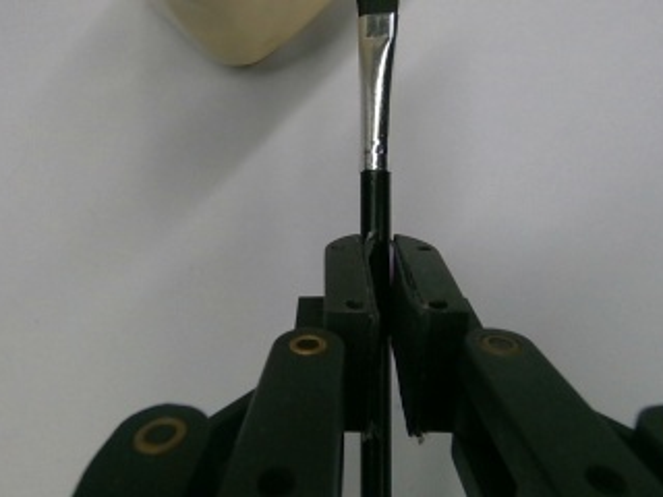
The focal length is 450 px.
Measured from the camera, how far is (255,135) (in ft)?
0.557

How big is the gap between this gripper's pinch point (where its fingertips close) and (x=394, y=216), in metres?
0.050

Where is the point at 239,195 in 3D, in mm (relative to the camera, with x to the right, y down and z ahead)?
(-34, -20, 167)

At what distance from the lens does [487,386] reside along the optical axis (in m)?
0.064

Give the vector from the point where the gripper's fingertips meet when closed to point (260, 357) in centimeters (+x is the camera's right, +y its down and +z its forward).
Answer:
(-3.5, 3.0, 4.3)

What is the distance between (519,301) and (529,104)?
0.228 ft

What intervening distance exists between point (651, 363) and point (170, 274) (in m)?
0.163

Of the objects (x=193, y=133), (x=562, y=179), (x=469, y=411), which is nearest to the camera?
(x=469, y=411)

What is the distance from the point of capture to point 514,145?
0.156 metres

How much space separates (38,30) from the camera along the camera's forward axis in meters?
0.191

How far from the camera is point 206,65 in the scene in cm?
17.7

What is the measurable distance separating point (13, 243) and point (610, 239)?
0.219 m

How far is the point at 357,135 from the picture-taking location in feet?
0.539

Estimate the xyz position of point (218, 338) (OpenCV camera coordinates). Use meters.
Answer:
(-0.040, 0.032, 0.159)

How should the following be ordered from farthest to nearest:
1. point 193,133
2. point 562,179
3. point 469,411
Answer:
1. point 193,133
2. point 562,179
3. point 469,411

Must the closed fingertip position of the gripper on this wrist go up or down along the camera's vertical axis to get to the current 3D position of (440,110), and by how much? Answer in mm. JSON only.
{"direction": "up", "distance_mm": 57}

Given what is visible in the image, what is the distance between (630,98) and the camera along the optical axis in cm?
15.3

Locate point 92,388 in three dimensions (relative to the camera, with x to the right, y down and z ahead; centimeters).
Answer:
(-8.7, 5.1, 16.3)

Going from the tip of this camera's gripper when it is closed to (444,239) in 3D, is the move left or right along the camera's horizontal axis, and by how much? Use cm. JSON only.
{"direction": "right", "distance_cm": 2.9}

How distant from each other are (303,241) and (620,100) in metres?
0.120

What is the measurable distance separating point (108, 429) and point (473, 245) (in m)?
0.143

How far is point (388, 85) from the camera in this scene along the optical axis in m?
0.096

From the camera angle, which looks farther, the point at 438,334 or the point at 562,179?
the point at 562,179

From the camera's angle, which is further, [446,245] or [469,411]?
[446,245]

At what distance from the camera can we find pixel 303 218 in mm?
162

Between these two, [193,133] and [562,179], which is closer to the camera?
[562,179]

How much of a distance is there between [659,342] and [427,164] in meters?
0.093
